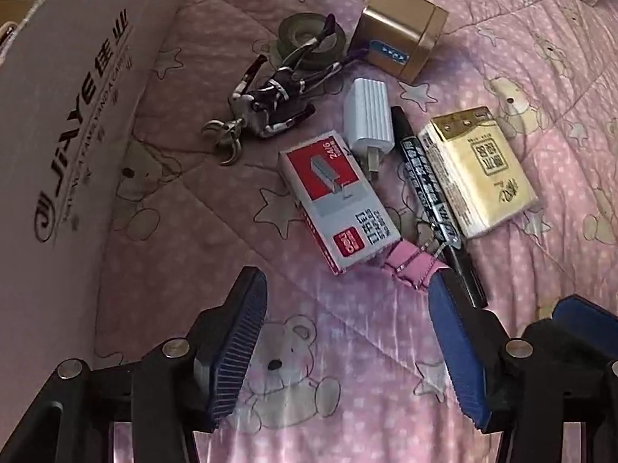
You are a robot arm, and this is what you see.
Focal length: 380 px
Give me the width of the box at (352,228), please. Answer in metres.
Around 0.038 m

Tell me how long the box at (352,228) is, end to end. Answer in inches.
Around 2.7 in

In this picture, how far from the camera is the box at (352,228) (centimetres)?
Around 18.8 cm

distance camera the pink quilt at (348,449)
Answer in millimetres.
Around 154 mm

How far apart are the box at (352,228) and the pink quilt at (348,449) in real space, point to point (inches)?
Around 4.6 in

